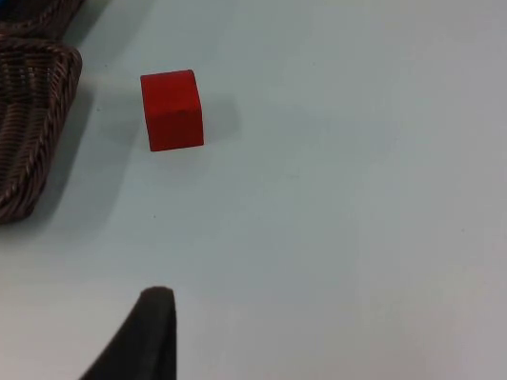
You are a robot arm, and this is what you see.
Width-wise, the solid red cube @ <171, 99> comes in at 4.6 cm.
The span of the solid red cube @ <171, 99> along its longest direction is 6.6 cm.
